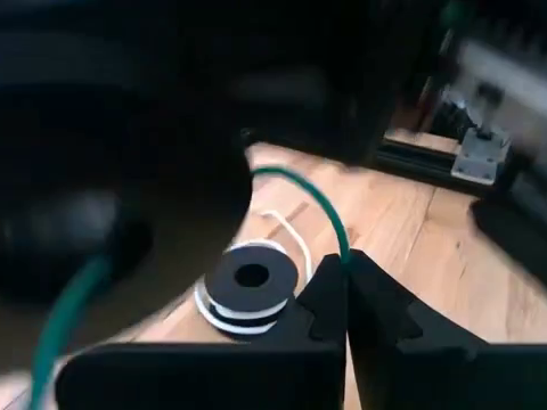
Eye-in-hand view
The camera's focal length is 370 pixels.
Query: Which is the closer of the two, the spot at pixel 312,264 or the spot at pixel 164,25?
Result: The nearer one is the spot at pixel 164,25.
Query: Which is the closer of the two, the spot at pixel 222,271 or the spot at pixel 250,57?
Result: The nearer one is the spot at pixel 250,57.
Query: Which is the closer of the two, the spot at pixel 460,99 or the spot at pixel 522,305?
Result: The nearer one is the spot at pixel 460,99.
